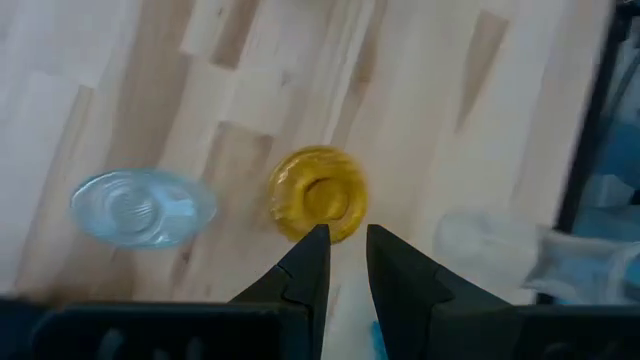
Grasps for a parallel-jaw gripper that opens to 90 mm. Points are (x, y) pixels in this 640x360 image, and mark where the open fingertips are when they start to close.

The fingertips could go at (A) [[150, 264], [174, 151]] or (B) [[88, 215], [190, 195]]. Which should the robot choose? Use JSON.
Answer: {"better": "A", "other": "finger_hits_object"}

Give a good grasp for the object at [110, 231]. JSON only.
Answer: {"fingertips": [[145, 258], [148, 154]]}

